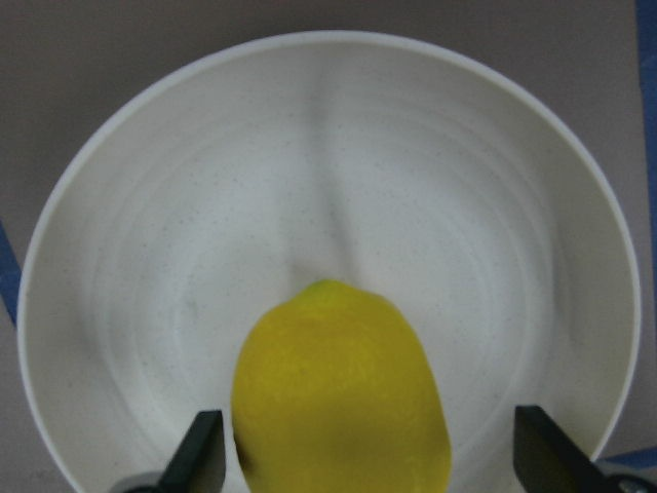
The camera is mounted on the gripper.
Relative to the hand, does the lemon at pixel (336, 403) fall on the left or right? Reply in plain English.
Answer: With respect to the fingers, the lemon at pixel (336, 403) is located on the left.
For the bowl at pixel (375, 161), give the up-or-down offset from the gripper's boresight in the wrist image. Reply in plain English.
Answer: Relative to where the jaws point in the wrist view, the bowl at pixel (375, 161) is 3.4 inches up.
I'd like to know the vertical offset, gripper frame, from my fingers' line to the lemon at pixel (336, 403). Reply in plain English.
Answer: Viewed through the wrist-mounted camera, the lemon at pixel (336, 403) is displaced vertically from the gripper's boresight by 0.9 inches up.
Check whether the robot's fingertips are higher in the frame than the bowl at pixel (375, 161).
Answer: No.
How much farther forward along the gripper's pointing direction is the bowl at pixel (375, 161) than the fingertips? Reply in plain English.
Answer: Moving straight along its axis, the tool tip reaches the level of the bowl at pixel (375, 161) after 0.3 inches.
